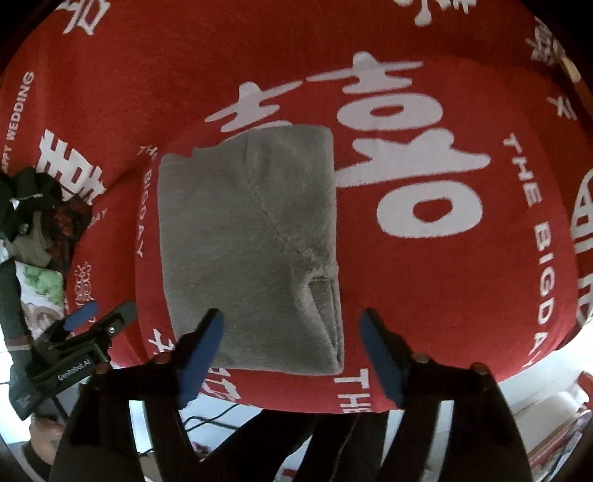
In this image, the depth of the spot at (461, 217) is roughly 199 mm.
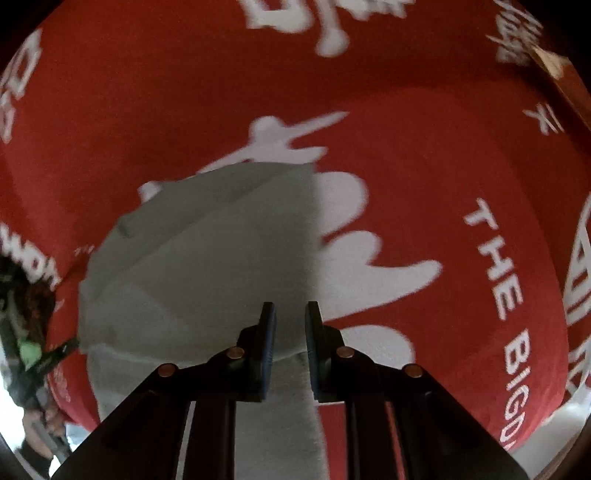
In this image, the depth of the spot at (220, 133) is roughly 259 mm.
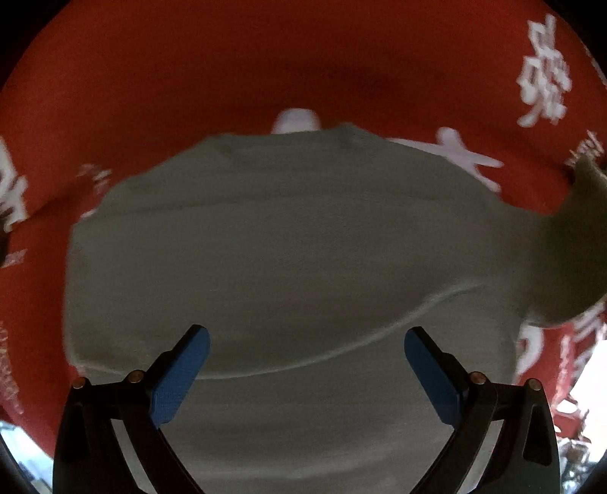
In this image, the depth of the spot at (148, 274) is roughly 247 mm.
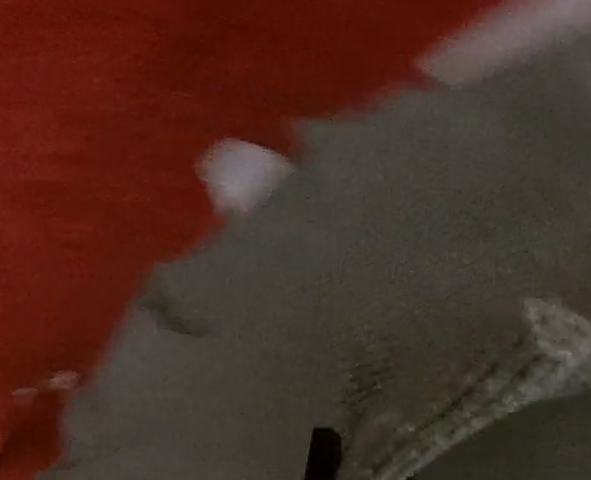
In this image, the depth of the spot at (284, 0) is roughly 204 mm.
